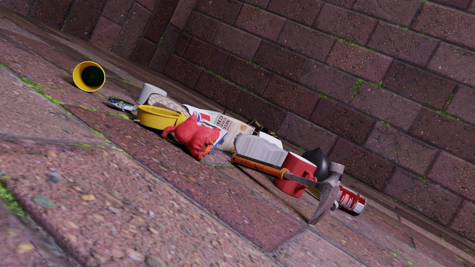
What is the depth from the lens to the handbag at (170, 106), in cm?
99.4
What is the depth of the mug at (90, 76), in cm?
93.1
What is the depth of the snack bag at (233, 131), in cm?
113.2
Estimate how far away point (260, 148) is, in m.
1.02
